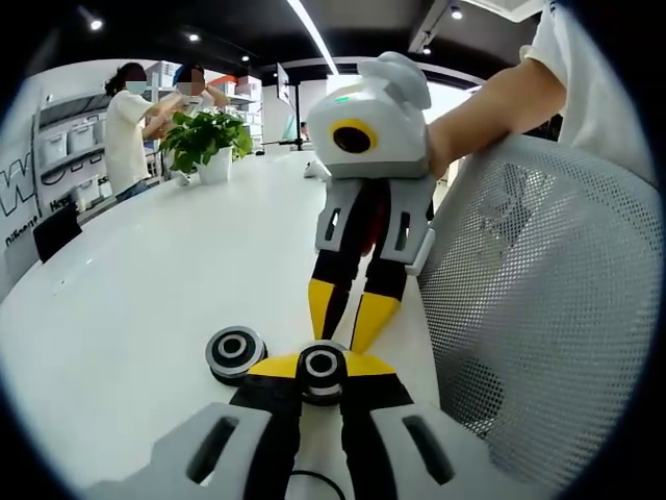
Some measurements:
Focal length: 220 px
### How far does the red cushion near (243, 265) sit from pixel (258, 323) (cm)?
Can't see any red cushion.

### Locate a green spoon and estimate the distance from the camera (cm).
Green spoon not visible.

